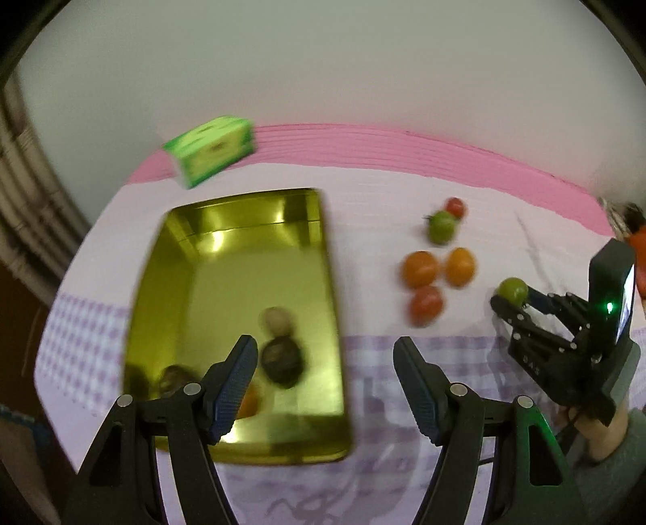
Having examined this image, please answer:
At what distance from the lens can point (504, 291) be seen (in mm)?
197

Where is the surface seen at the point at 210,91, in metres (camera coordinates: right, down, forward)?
(-0.226, -0.360, 0.360)

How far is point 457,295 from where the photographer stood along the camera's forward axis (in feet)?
0.753

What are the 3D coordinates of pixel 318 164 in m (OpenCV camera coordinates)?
(-0.008, -0.160, 0.345)

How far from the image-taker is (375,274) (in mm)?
243

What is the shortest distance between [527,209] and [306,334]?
414 millimetres

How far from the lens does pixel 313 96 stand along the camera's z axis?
0.376 metres

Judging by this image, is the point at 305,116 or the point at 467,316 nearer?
the point at 467,316

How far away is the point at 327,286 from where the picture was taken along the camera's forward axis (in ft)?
0.767

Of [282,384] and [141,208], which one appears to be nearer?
[282,384]

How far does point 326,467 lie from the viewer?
0.148 meters

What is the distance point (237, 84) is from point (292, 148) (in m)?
0.193

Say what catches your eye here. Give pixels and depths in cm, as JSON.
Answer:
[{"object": "gold-lined box", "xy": [161, 250], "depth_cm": 21.4}]

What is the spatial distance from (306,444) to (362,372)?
0.246ft

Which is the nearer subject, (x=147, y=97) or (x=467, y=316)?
(x=467, y=316)

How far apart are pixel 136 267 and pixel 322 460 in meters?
0.292

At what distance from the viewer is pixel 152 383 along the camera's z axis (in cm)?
16.6

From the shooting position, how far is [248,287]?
0.764ft
